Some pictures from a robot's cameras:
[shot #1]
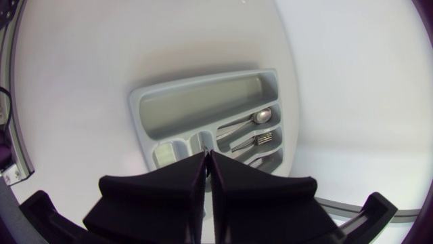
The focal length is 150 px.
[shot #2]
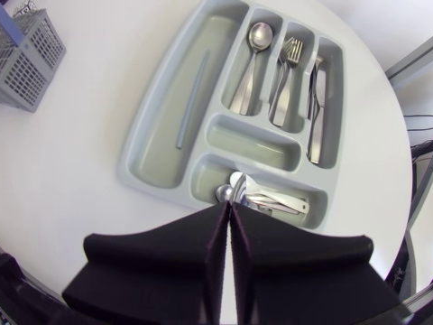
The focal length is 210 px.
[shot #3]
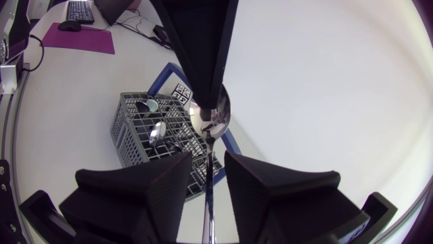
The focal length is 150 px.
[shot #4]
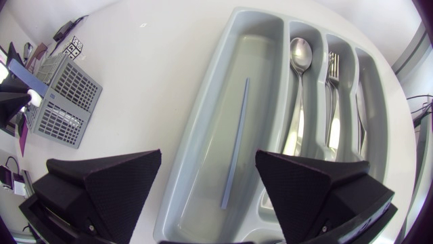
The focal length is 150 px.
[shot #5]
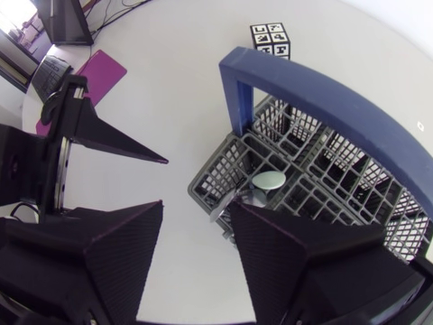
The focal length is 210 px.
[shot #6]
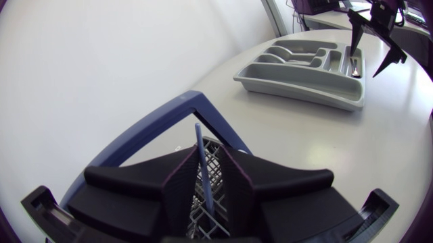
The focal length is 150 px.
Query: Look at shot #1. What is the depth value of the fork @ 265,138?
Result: 418 mm
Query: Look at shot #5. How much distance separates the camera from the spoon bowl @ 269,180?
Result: 141 mm
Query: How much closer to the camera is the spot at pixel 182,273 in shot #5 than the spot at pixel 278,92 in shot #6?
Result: 98 mm
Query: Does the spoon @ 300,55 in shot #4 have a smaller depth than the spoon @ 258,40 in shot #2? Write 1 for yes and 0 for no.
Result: 1
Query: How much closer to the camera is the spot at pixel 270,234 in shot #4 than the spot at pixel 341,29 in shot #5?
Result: 194 mm
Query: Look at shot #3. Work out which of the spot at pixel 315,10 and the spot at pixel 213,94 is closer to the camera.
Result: the spot at pixel 213,94
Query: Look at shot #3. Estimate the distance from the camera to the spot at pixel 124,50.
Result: 578 mm
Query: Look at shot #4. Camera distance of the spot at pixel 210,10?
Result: 311 mm
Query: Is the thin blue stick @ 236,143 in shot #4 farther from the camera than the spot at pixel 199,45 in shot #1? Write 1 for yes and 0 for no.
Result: 0
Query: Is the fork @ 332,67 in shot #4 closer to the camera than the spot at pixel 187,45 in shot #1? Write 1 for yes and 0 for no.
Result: 1
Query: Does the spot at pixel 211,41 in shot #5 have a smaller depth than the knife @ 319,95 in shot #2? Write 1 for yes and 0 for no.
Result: 0
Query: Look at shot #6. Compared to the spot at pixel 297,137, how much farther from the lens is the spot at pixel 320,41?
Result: 122 mm
